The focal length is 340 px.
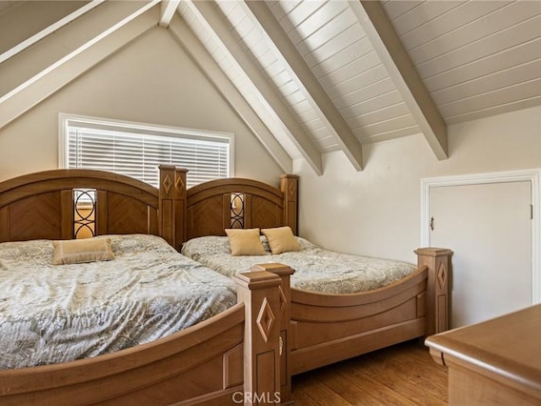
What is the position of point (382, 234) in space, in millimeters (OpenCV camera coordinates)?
(1089, 310, 3250)

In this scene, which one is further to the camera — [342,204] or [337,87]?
[342,204]

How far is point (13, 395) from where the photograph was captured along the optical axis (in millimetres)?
1241

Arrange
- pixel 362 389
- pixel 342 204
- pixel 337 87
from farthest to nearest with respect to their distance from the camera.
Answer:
1. pixel 342 204
2. pixel 337 87
3. pixel 362 389

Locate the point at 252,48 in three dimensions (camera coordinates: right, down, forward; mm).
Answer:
(-172, -1527, 3339)

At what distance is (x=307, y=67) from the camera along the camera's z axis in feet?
10.3

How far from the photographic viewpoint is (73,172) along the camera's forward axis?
10.4ft

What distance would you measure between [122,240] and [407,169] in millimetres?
2633

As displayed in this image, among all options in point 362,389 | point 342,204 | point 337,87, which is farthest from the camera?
point 342,204

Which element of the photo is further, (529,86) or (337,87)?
(337,87)

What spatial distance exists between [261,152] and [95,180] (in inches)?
75.5

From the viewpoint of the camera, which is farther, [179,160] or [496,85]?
[179,160]

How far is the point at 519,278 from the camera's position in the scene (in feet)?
7.42

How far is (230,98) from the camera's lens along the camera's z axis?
13.0 feet

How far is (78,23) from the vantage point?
2633 mm

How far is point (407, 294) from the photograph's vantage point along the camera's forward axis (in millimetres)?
2529

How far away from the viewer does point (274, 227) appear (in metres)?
4.24

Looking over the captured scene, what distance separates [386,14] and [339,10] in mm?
356

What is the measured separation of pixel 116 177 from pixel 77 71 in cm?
106

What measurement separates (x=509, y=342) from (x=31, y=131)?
3.79 meters

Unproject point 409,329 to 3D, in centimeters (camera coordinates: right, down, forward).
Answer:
(106, 96, 254)

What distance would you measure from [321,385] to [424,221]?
1.59m

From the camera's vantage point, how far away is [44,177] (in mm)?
3073
